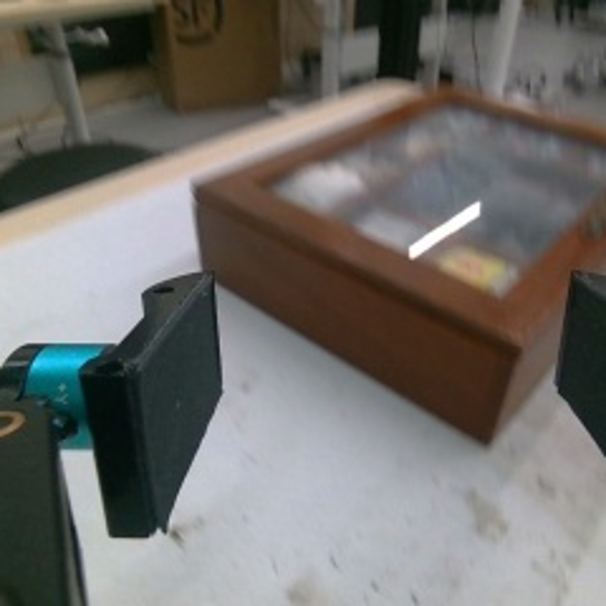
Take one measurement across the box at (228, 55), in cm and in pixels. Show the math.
Actual span: about 53.7 cm
Edges: (157, 55), (279, 55)
Apparent span = 279 - 157 = 122 px
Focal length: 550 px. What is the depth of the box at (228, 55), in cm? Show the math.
Depth = focal length * actual span / apparent span = 550 * 53.7 / 122 = 242.1 cm
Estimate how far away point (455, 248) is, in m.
0.265
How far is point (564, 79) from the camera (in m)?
2.755
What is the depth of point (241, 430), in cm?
24.0
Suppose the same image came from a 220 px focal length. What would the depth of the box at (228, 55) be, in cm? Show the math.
Depth = focal length * actual span / apparent span = 220 * 53.7 / 122 = 96.8 cm
